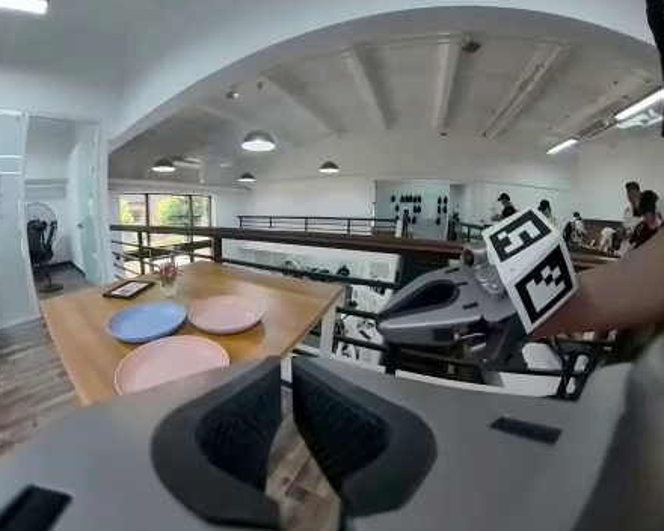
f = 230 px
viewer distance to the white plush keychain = not visible
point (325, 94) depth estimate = 3.88 metres
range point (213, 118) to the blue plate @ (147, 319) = 5.11 metres
